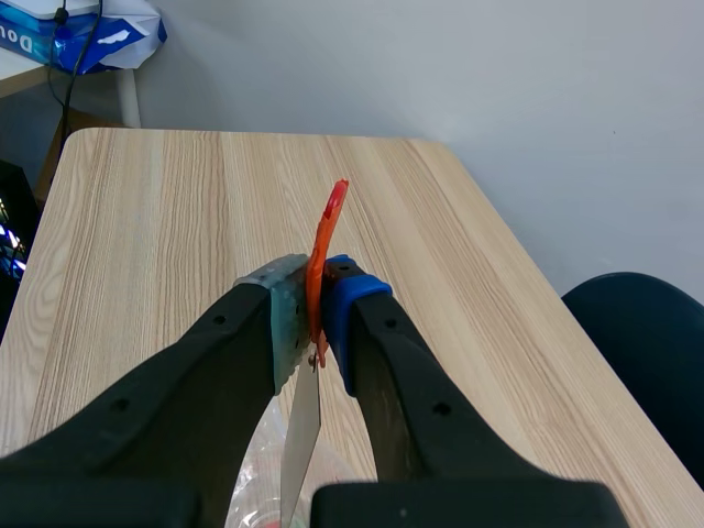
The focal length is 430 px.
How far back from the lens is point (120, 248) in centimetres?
46.9 centimeters.
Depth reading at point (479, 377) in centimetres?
44.2 centimeters.
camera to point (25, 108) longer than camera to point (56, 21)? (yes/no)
Yes.
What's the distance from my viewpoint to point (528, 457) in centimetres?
39.0 centimeters.
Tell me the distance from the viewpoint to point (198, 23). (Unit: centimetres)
78.6 centimeters.
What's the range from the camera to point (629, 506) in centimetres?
37.6 centimeters.
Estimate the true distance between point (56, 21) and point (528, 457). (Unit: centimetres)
86.9 centimeters.
